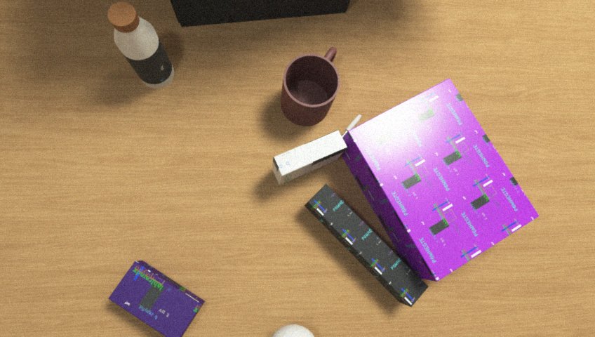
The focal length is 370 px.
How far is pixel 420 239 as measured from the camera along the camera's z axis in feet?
1.51

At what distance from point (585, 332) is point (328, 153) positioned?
1.485 ft

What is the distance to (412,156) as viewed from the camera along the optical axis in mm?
480

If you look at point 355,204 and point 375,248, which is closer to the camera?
point 375,248

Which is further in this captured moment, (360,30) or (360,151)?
(360,30)

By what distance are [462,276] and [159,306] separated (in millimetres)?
411

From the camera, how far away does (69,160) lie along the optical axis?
1.694 ft

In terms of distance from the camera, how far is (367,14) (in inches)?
23.91

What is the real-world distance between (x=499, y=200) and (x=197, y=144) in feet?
1.36

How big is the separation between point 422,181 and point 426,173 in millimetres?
13

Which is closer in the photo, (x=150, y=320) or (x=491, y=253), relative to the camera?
(x=150, y=320)

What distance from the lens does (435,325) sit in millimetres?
516

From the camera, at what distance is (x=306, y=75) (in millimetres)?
553

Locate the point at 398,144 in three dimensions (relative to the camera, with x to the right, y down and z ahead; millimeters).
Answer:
(131, -30, 482)

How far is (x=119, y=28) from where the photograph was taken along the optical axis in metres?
0.41

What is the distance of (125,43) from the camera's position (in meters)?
0.44

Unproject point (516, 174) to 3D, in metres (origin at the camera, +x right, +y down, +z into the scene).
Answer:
(0.336, 0.009, 0.573)
